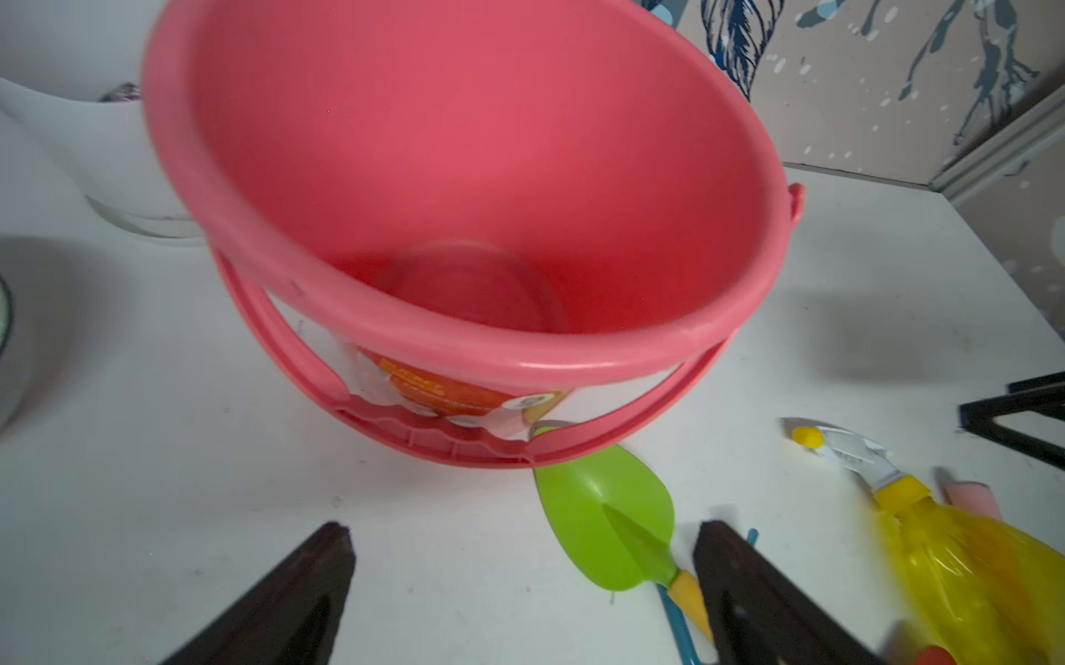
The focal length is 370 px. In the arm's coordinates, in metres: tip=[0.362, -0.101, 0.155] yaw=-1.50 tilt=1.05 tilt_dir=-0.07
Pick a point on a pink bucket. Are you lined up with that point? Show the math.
Pink bucket: at (497, 183)
Going straight down, the gripper lands at: (466, 558)
Gap right in the picture ≈ -0.003 m
Gap up in the picture ≈ 0.213 m
Picture right, in the arm's axes = (cos(yaw), sin(yaw)) = (cos(-1.50), sin(-1.50)) = (0.071, -0.997)
Picture up, in the arm's axes = (-sin(yaw), cos(yaw)) = (0.997, 0.071)
Move = gap right * picture right + gap up * picture up = -0.003 * (0.071, -0.997) + 0.213 * (0.997, 0.071) = (0.212, 0.018) m
Goal = tip + move = (0.362, -0.101) + (0.212, 0.018) = (0.574, -0.083) m
Distance to move = sqrt(0.212^2 + 0.018^2) = 0.213 m
Lined up (within 0.02 m)? 0.213 >= 0.02, so no
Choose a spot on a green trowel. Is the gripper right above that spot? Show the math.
Green trowel: at (608, 504)
Going straight down, the gripper lands at: (466, 558)
Gap right in the picture ≈ 0.090 m
Gap up in the picture ≈ 0.029 m
Picture right, in the arm's axes = (cos(yaw), sin(yaw)) = (cos(-1.50), sin(-1.50)) = (0.071, -0.997)
Picture up, in the arm's axes = (-sin(yaw), cos(yaw)) = (0.997, 0.071)
Move = gap right * picture right + gap up * picture up = 0.090 * (0.071, -0.997) + 0.029 * (0.997, 0.071) = (0.035, -0.088) m
Goal = tip + move = (0.362, -0.101) + (0.035, -0.088) = (0.397, -0.189) m
Distance to move = sqrt(0.035^2 + (-0.088)^2) = 0.095 m
Lined up (within 0.02 m)? 0.095 >= 0.02, so no
